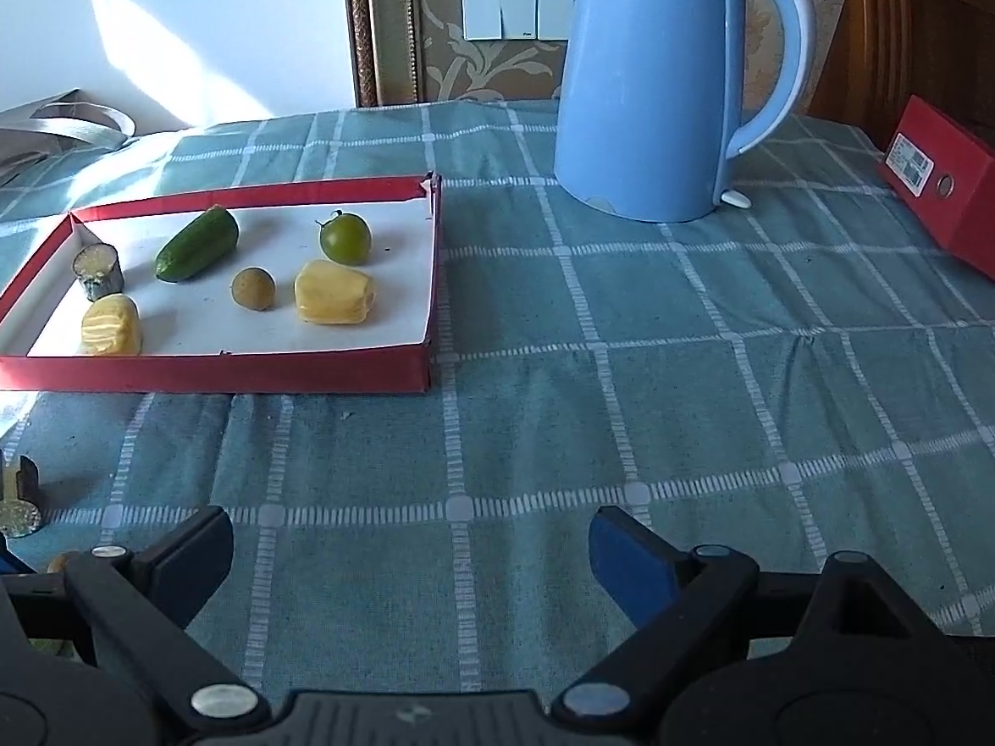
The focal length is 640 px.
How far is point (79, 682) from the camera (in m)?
0.053
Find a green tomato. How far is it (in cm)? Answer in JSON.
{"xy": [344, 236], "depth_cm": 41.7}
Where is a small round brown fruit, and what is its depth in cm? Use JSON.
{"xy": [255, 290], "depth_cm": 39.4}
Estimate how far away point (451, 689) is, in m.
0.231
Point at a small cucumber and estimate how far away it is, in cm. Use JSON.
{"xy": [212, 233], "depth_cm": 43.1}
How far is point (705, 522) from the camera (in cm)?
27.6
